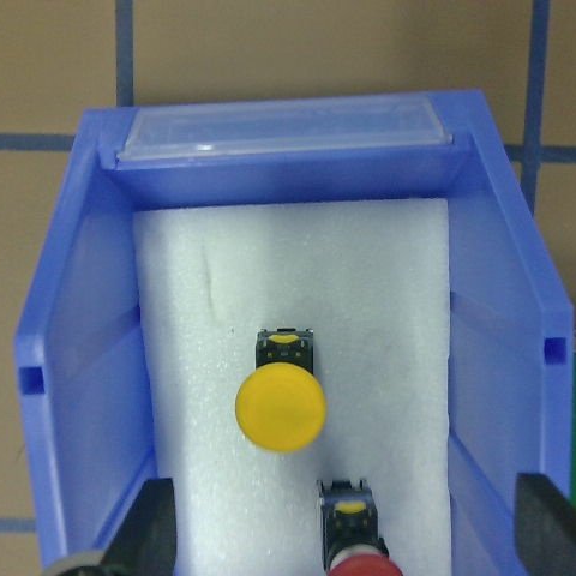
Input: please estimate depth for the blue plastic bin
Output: 25.8 cm
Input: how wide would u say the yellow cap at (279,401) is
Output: 3.8 cm
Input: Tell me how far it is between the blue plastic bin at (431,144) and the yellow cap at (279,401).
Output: 13.6 cm
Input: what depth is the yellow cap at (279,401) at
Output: 23.2 cm
